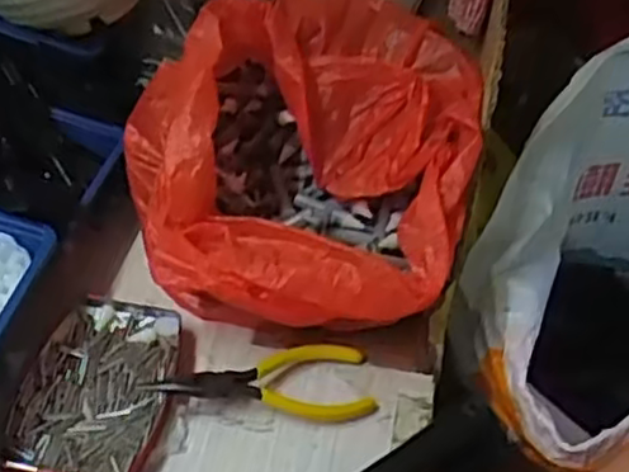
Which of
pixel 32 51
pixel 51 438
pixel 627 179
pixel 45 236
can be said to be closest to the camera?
pixel 51 438

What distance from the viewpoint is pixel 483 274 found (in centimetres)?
57.5

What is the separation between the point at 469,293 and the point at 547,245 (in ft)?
0.228

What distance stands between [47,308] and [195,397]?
11.1 cm

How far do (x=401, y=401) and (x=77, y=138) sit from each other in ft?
0.912

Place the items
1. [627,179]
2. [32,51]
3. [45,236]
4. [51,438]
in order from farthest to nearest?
1. [627,179]
2. [32,51]
3. [45,236]
4. [51,438]

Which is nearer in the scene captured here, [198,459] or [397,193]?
[198,459]

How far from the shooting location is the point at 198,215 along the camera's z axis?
0.479 m

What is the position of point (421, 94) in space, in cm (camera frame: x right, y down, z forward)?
(6.6, -8.7, 54.2)

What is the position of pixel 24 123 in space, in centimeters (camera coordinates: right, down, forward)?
(-19.2, -7.4, 56.3)

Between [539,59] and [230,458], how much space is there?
110.9cm

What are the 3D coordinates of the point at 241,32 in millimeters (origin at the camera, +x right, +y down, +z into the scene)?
(-47, -130, 556)

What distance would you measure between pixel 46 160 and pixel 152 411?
201mm

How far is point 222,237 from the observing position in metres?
0.479

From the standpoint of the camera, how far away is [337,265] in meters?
0.466

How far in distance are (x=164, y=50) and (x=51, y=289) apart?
186 mm

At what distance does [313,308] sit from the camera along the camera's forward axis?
1.549 ft

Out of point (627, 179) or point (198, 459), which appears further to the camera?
point (627, 179)

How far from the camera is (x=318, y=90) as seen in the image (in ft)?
1.804

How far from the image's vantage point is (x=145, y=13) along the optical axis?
0.581m

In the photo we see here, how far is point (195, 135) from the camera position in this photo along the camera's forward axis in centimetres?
48.7

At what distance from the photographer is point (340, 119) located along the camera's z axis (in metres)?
0.566

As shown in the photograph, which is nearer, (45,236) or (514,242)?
(45,236)
